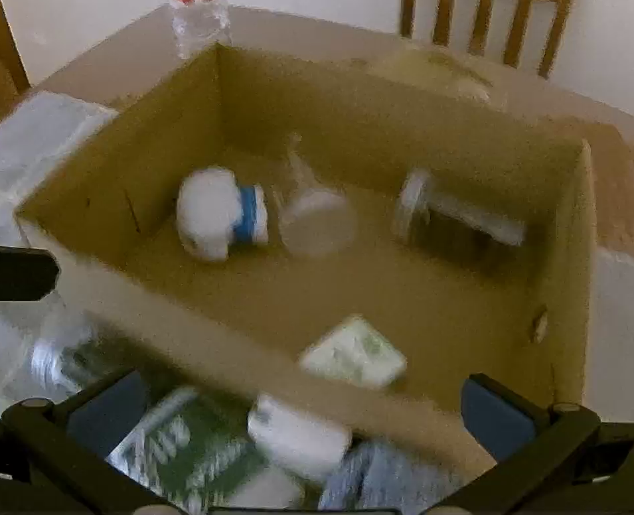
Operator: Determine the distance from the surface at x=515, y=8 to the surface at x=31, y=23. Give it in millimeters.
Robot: 1697
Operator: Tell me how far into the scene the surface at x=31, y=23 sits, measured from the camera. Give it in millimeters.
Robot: 1536
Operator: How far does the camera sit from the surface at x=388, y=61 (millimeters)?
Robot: 444
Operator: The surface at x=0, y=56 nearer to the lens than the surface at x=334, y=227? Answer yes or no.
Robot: no
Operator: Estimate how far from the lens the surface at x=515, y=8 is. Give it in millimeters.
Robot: 909
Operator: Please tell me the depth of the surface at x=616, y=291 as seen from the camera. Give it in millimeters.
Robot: 340
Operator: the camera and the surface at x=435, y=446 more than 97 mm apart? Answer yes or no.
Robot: yes
